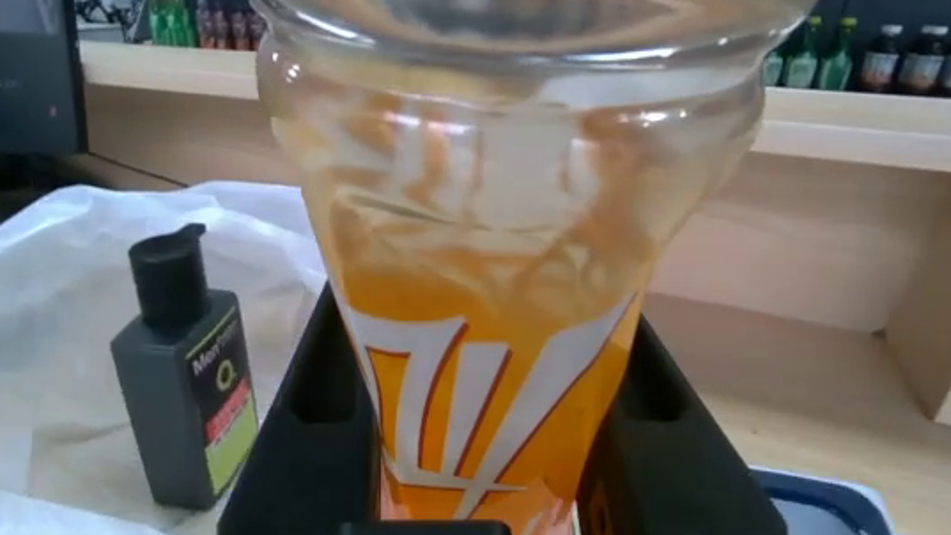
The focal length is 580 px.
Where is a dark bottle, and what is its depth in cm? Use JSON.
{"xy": [177, 349], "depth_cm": 25.3}
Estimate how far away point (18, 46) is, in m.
0.490
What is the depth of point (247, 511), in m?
0.066
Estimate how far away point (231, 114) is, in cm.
57.9
